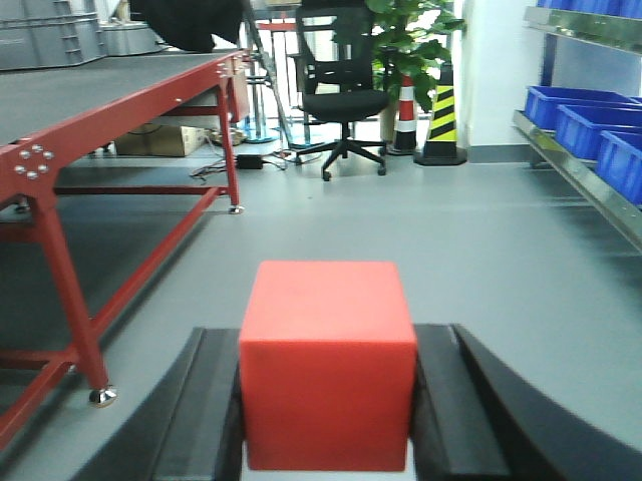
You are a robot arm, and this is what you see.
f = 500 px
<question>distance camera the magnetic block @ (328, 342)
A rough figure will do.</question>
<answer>~0.1 m</answer>
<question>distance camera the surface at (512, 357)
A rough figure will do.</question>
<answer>~1.5 m</answer>
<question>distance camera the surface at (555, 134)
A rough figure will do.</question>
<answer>~2.3 m</answer>
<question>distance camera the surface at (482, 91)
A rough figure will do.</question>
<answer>~3.0 m</answer>
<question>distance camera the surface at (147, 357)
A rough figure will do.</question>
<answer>~1.7 m</answer>
